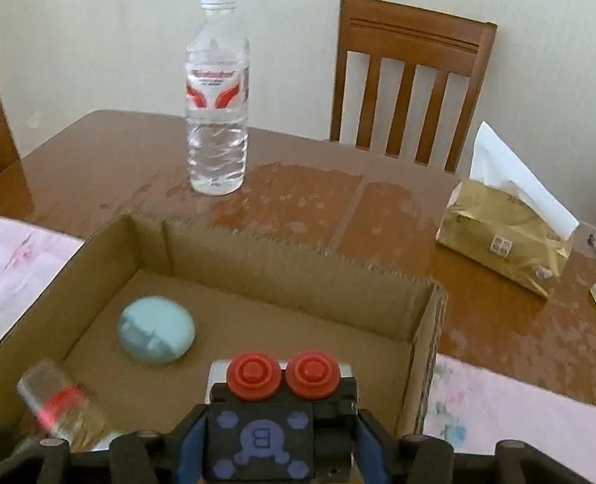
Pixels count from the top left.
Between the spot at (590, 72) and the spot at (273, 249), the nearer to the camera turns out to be the spot at (273, 249).
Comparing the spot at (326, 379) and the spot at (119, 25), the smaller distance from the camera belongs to the spot at (326, 379).
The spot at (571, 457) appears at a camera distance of 25cm.
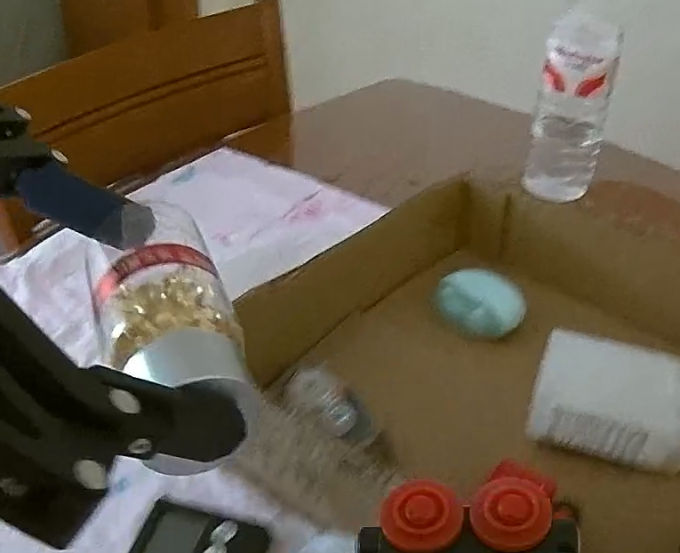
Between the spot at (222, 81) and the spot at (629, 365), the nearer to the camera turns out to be the spot at (629, 365).
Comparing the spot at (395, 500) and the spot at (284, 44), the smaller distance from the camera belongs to the spot at (395, 500).
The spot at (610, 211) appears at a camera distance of 56cm.
